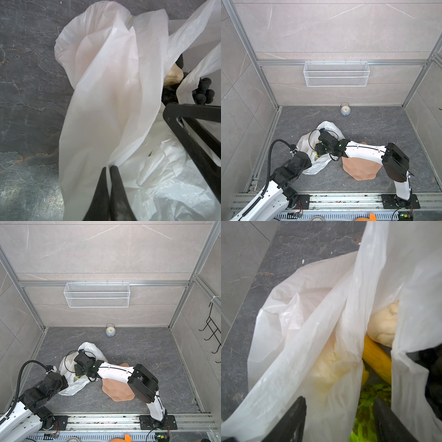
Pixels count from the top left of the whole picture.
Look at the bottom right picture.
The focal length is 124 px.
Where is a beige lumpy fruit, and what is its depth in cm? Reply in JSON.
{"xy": [382, 324], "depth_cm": 14.5}
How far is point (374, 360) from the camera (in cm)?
15.6
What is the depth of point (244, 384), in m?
0.281
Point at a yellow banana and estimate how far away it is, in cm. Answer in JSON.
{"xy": [377, 358], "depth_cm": 15.3}
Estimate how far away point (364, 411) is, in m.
0.134
